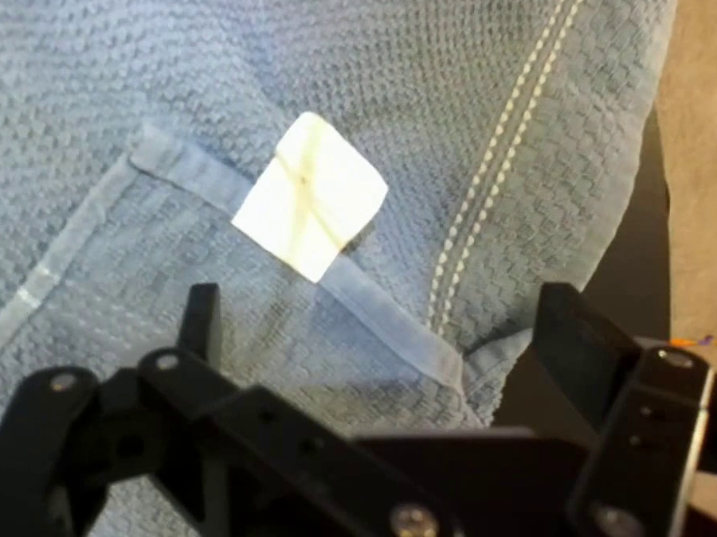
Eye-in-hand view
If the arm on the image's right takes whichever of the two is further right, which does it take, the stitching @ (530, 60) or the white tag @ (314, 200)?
the stitching
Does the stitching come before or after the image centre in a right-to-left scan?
before
